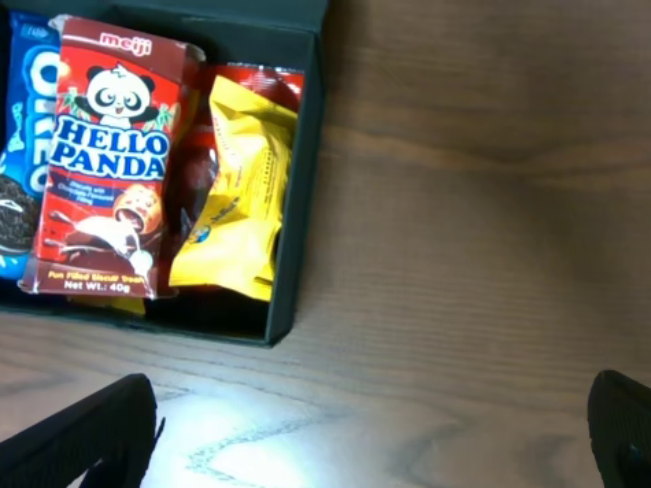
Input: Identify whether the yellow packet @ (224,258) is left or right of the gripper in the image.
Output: left
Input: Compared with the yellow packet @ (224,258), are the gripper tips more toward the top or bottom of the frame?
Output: bottom
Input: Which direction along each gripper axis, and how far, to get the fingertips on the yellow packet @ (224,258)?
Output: left by 7.4 centimetres; down by 3.2 centimetres; forward by 13.6 centimetres
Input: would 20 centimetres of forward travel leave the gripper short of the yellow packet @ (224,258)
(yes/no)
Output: no
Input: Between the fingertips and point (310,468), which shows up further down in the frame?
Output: point (310,468)
